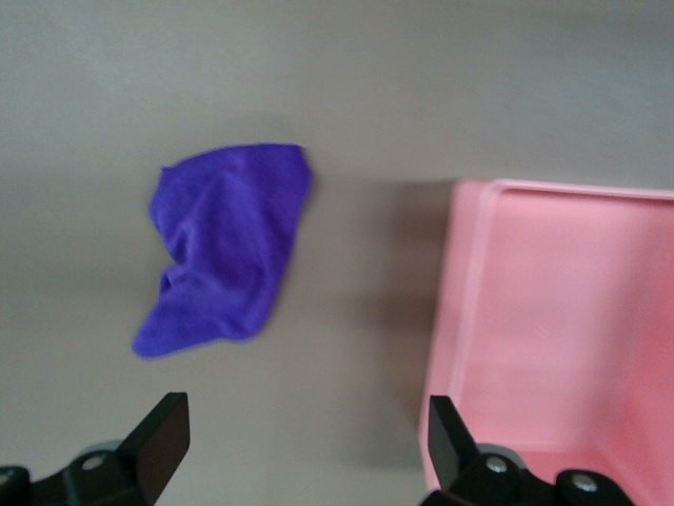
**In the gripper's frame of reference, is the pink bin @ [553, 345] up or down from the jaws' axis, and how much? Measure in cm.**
Down 6.5 cm

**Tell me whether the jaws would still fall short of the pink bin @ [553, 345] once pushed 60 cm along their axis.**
No

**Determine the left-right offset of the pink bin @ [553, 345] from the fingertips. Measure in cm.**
Right 23.7 cm

